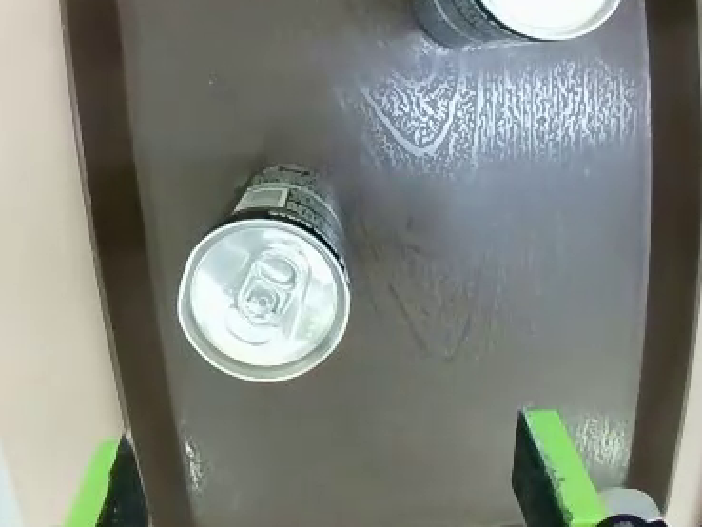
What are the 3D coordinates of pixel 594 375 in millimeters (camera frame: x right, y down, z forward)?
(130, 60, 349)

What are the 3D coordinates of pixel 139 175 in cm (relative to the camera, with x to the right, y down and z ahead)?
(-9.8, -4.0, 30.8)

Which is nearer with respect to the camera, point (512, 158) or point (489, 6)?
point (489, 6)

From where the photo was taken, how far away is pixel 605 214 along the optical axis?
323 millimetres

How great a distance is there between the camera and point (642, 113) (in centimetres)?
31.0

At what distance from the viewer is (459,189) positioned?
0.32 meters

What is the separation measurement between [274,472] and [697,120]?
0.912 feet

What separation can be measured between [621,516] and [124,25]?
0.28 meters

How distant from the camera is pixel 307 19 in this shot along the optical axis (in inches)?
11.48

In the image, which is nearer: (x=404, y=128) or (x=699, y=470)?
(x=404, y=128)

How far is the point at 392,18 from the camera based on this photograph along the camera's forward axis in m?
0.29

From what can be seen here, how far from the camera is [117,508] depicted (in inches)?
4.24

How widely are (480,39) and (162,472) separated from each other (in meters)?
0.26

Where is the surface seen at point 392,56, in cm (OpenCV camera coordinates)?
(1.9, -9.2, 29.7)

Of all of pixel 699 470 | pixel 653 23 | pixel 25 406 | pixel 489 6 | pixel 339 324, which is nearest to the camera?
pixel 489 6

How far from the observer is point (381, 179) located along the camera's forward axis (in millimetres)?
314

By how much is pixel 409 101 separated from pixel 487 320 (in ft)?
0.37

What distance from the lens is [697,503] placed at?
38.2 cm

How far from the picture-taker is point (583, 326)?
34.0 cm

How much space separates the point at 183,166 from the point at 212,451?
15.2cm

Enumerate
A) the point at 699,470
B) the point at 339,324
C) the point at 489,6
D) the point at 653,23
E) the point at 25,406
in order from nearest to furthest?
the point at 489,6, the point at 339,324, the point at 653,23, the point at 25,406, the point at 699,470

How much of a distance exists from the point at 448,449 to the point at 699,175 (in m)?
0.19
